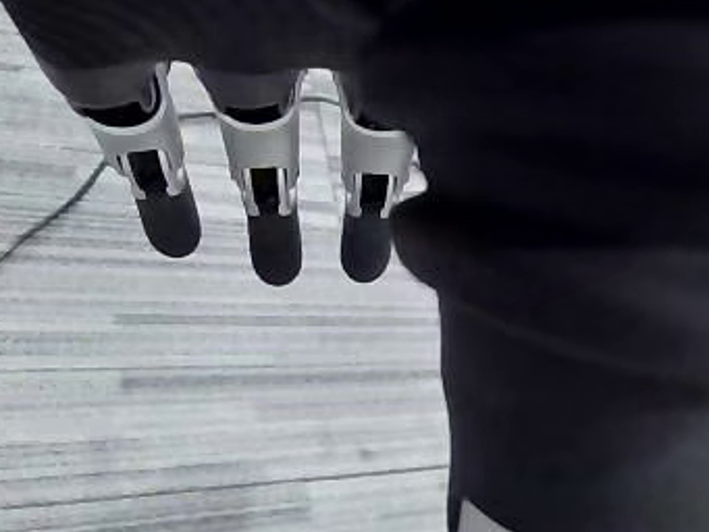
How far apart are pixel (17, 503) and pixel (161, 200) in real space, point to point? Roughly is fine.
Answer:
About 528 mm.
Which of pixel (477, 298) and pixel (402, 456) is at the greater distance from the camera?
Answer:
Pixel (402, 456).
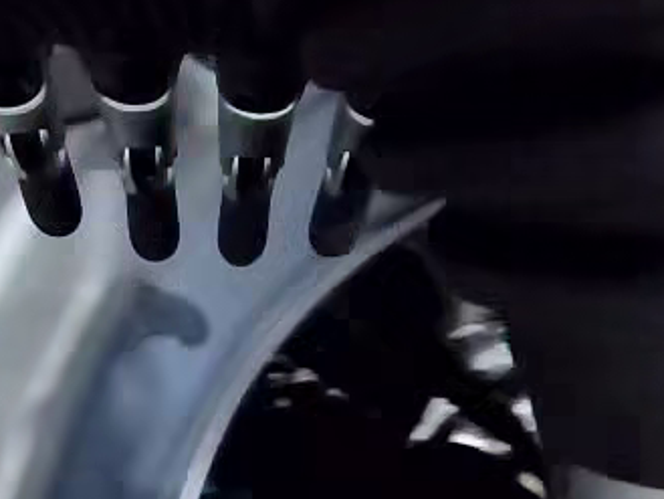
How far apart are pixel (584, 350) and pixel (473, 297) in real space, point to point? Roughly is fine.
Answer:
About 12 mm.
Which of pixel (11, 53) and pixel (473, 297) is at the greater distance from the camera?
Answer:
Pixel (11, 53).
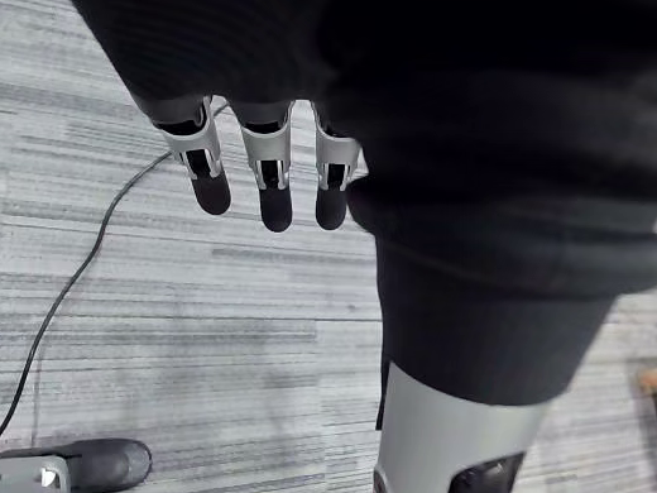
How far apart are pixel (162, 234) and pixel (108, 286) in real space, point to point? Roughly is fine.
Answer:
About 115 mm.
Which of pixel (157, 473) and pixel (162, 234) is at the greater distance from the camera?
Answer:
Pixel (162, 234).
